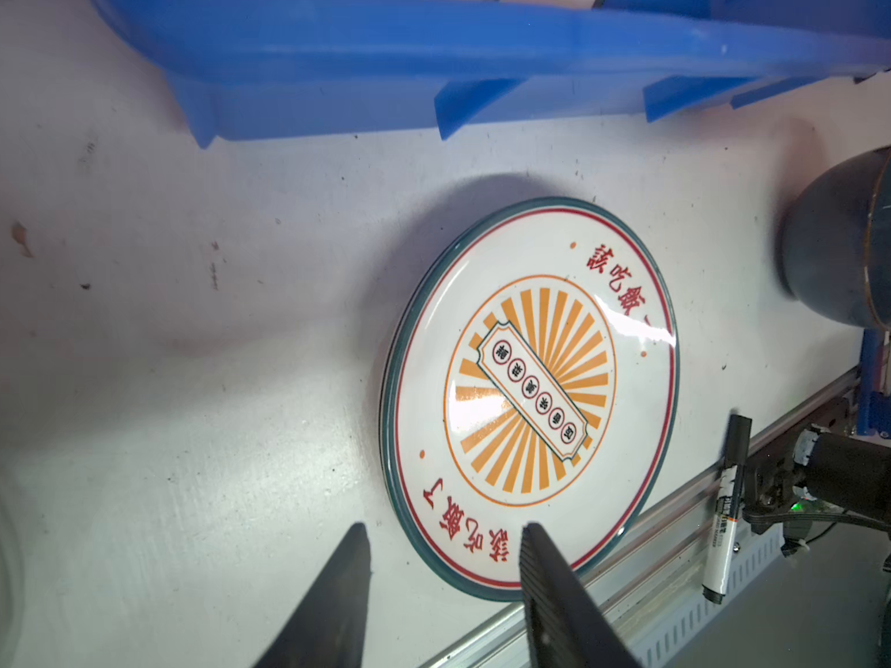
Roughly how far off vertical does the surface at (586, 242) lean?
58 degrees
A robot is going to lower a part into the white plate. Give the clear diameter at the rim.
7.5 inches
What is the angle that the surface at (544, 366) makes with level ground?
0 degrees
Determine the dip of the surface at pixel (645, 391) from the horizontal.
30 degrees
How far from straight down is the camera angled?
28 degrees
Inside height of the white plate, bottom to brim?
0.8 inches
